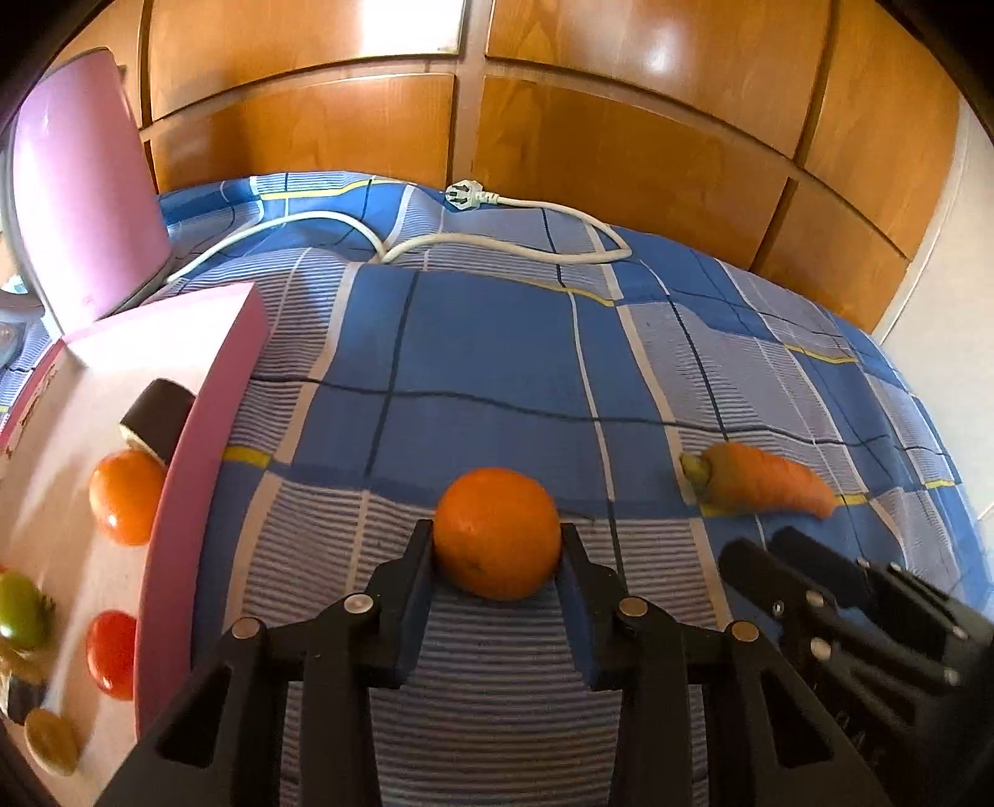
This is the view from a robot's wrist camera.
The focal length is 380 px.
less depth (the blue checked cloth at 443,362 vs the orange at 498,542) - the orange
